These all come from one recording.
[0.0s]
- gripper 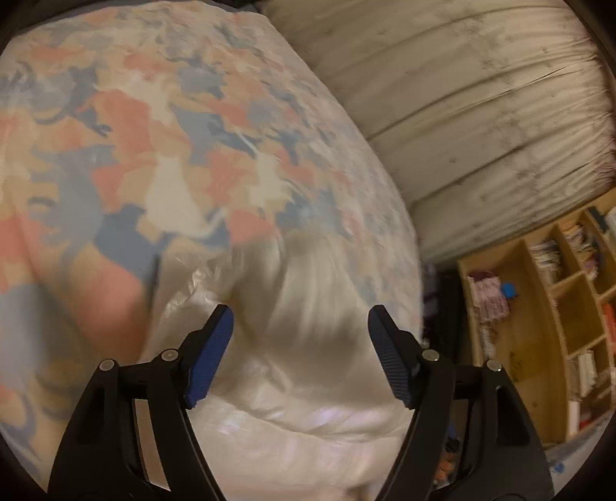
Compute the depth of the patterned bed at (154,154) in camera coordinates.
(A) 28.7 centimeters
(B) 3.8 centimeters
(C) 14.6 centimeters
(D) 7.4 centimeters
(A)
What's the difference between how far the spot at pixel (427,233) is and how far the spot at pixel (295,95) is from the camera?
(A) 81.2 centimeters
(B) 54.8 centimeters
(A)
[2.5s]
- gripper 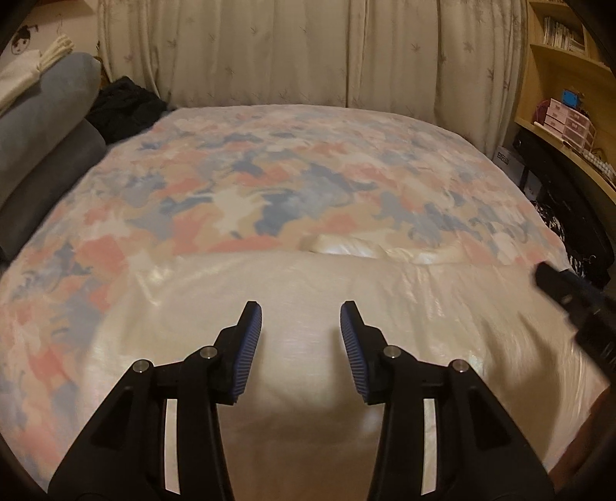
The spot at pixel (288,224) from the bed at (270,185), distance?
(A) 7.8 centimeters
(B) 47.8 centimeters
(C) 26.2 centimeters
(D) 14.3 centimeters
(D)
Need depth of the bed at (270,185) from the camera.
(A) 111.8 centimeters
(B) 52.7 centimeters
(B)
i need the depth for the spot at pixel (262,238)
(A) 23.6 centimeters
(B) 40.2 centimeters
(B)
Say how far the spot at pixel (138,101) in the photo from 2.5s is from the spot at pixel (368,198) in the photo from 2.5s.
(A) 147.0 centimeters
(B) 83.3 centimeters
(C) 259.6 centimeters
(A)
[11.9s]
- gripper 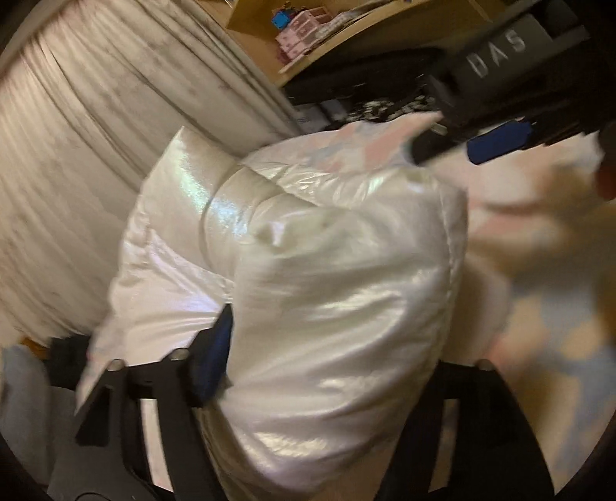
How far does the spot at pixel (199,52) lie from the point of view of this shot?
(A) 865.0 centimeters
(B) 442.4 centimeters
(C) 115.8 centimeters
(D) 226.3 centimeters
(C)
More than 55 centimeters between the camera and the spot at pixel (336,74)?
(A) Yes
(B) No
(A)
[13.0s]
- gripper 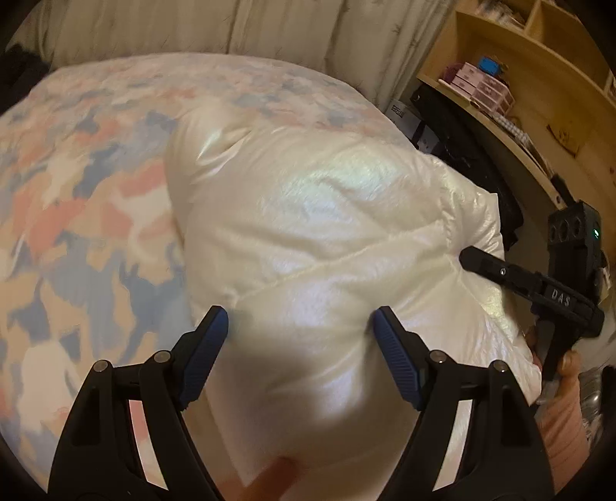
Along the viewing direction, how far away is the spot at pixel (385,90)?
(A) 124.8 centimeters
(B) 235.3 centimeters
(A)
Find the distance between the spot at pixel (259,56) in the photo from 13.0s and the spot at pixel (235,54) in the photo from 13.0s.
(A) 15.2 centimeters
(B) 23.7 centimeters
(A)
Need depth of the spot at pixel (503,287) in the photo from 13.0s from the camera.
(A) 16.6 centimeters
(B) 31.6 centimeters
(A)
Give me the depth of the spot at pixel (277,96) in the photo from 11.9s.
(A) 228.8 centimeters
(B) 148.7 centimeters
(B)
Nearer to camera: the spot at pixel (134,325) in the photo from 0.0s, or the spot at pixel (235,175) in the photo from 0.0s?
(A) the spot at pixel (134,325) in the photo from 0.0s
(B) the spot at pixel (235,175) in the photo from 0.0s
(A)
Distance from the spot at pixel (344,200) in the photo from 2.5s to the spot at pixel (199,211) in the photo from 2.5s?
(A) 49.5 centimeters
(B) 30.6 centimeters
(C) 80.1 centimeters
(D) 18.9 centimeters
(B)
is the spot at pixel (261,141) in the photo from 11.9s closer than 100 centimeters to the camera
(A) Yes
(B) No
(B)
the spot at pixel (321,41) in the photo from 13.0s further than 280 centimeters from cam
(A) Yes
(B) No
(B)
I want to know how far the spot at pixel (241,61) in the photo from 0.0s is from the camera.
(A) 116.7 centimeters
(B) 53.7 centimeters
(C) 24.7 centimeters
(B)
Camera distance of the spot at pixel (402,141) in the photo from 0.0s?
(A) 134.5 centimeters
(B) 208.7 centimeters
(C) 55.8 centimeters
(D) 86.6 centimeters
(A)
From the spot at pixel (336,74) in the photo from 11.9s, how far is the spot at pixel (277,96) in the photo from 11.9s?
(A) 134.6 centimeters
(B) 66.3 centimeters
(B)
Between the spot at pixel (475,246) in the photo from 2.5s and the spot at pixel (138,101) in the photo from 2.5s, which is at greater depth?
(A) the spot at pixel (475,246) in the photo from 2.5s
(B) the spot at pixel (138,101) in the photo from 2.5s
(B)
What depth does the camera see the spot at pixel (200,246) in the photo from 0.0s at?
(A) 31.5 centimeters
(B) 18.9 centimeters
(A)
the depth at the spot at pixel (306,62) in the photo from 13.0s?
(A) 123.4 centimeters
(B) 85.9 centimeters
(A)
